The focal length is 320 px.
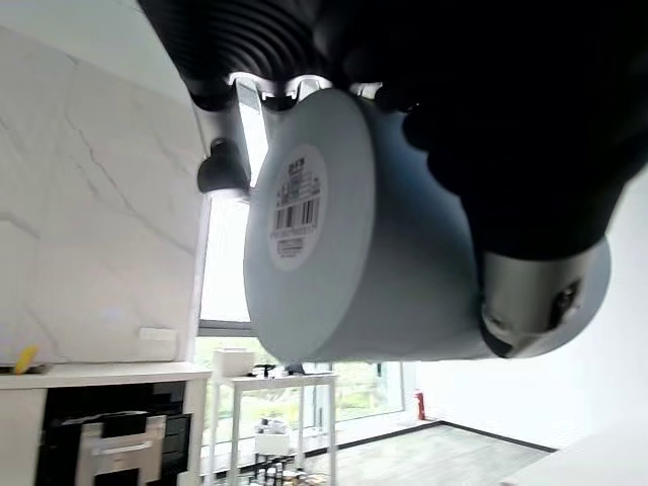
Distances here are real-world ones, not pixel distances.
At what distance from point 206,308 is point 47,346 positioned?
0.856 meters

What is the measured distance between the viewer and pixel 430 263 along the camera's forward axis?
0.239 feet

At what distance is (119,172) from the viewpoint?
1.489 meters

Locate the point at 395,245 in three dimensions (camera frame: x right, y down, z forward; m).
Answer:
(0.014, -0.004, 0.068)

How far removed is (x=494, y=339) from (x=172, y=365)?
1741 mm

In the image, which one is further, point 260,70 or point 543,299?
point 260,70

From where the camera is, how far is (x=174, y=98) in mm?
1650

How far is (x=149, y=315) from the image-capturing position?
1.563 m

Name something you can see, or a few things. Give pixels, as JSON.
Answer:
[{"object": "barcode label", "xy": [296, 209]}]

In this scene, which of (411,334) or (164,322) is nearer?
(411,334)

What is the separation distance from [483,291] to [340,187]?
0.044 meters

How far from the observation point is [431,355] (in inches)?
3.58

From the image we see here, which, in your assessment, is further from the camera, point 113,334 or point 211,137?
point 113,334

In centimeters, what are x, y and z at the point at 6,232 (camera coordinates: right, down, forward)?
(-130.2, -11.9, 125.4)

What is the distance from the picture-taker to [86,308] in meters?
1.418

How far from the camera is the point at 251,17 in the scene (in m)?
0.074

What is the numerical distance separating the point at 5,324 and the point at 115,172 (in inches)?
30.27

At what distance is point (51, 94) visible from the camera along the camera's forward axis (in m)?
1.352
